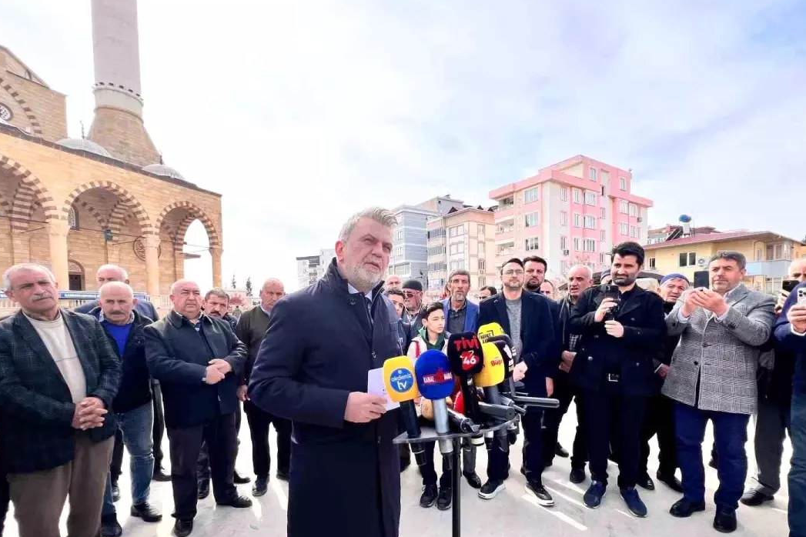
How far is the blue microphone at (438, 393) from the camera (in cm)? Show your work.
Opposite edges: (426, 350), (451, 452)
Real size parallel to the image plane ≈ 35.3 cm
Size in the image = √((451 − 426)² + (452 − 350)²) = 105 px
Focal length ≈ 390 px
Distance = focal length × real size / size in the image = 390 × 35.3 / 105 = 131.1 cm
